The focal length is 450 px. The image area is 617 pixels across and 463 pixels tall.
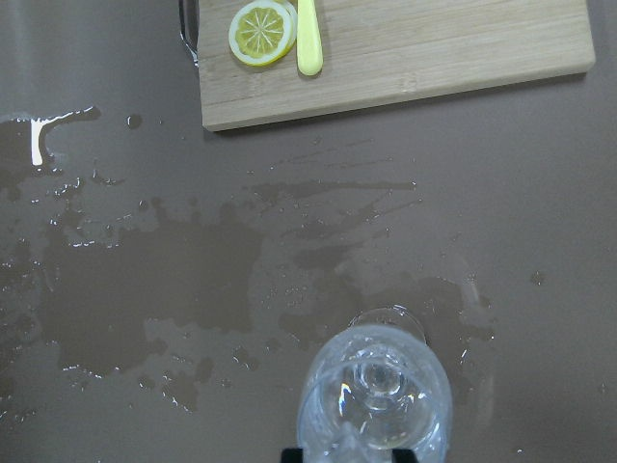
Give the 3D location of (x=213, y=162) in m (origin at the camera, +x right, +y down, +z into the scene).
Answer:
(-0.091, -0.064, 0.420)

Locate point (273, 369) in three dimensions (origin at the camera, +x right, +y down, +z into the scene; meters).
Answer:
(-0.032, 0.124, 0.394)

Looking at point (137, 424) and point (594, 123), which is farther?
point (137, 424)

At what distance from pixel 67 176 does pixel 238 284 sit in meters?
0.214

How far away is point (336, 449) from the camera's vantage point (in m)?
0.209

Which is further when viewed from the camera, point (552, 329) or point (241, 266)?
point (241, 266)

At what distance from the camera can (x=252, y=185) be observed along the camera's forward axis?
411 mm

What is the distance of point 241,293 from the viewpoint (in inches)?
15.96

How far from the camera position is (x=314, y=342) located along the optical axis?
1.274 feet

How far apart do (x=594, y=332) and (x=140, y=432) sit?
1.315 ft

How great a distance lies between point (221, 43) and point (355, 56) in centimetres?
12.4

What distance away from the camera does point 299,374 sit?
0.389 meters

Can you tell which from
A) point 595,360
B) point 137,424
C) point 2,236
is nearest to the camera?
point 595,360

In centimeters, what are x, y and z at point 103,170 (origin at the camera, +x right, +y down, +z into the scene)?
(-20.5, -6.0, 44.4)

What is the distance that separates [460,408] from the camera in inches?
14.19

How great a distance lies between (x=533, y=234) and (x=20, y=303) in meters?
0.488

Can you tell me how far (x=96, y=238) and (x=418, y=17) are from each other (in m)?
0.361

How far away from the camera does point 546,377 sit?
34.9cm

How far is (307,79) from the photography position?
0.390 m

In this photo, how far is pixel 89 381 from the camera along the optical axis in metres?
0.430

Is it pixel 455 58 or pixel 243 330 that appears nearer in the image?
pixel 455 58

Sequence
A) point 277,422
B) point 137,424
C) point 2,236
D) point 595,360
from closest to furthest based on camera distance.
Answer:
point 595,360 → point 277,422 → point 137,424 → point 2,236

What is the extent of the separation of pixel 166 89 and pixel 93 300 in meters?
0.218
